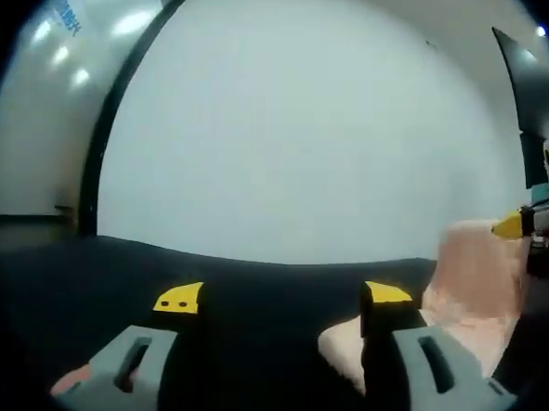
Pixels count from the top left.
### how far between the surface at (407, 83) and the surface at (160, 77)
It's about 105.9 cm.

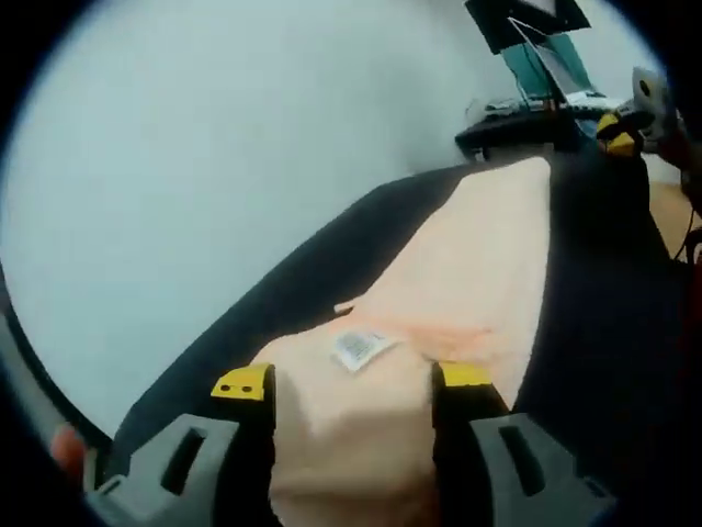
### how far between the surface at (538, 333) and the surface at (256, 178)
It's about 58.9 cm.

